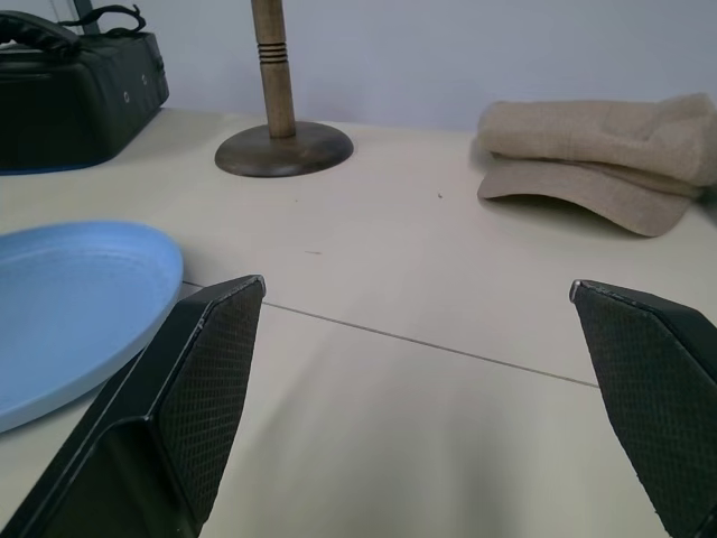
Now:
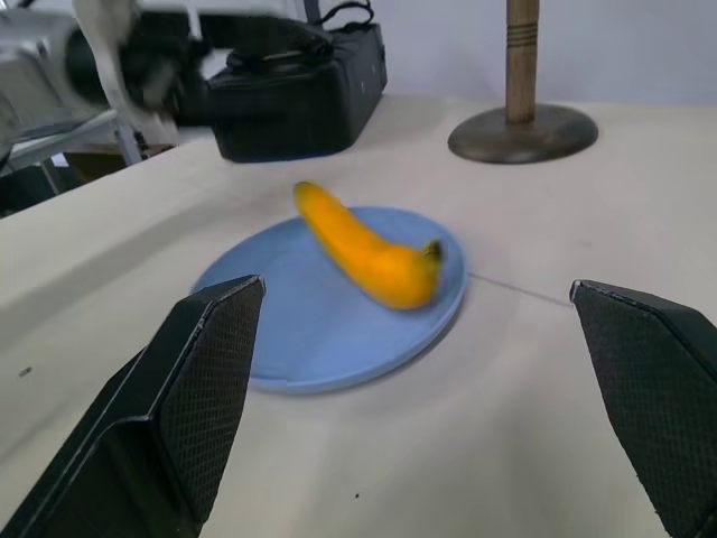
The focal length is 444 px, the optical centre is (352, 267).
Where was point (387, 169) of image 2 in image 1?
[146, 183]
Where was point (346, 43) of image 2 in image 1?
[104, 47]
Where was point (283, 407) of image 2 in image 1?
out of view
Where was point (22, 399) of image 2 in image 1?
out of view
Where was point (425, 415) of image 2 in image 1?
hidden
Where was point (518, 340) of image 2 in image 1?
hidden
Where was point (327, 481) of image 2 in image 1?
out of view
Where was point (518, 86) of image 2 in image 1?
[277, 103]
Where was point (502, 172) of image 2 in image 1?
[262, 184]
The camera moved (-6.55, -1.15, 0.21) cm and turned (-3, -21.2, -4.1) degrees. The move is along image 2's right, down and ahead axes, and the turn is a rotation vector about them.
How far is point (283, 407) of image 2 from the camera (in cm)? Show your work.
Same point in image 1: out of view, so can't triangulate
Estimated depth ~ 24.2 cm
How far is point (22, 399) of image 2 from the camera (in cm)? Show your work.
Same point in image 1: out of view, so can't triangulate
Estimated depth ~ 29.3 cm
